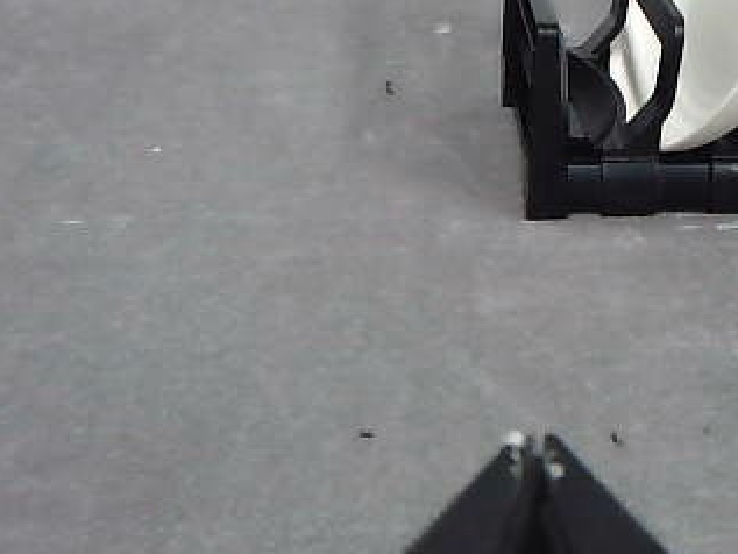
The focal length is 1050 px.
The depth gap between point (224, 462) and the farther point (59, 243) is 0.10 m.
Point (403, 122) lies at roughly 0.48 m from the camera.
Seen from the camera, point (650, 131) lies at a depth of 0.41 m.
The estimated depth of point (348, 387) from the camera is 0.33 m.
